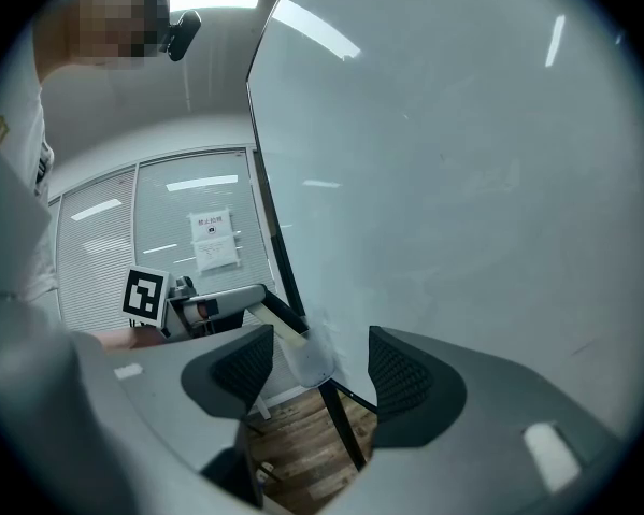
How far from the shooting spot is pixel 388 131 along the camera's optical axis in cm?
9.9

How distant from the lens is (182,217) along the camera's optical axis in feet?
3.37

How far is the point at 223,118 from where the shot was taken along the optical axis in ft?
4.11

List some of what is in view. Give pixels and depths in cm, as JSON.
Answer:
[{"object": "whiteboard box", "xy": [311, 356], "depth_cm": 22.1}]

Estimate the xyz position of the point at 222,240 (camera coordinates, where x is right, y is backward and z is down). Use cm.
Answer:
(-78.2, -114.8, -13.2)

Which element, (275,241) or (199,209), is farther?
(199,209)

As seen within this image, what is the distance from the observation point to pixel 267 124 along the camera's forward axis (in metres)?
0.27

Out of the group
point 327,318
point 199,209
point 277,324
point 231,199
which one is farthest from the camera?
point 231,199

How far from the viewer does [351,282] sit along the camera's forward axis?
0.586ft

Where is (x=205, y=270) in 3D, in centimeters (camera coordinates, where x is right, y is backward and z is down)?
(-87.4, -107.0, 10.2)

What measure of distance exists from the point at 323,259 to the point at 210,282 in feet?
4.00

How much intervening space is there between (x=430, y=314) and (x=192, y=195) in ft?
5.29

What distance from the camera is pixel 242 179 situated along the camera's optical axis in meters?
1.30

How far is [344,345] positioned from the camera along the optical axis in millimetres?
219

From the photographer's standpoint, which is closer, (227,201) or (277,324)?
(277,324)

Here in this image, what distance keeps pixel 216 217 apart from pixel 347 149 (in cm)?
135.2

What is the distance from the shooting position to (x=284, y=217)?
0.931 ft

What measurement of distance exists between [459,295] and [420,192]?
0.07 metres
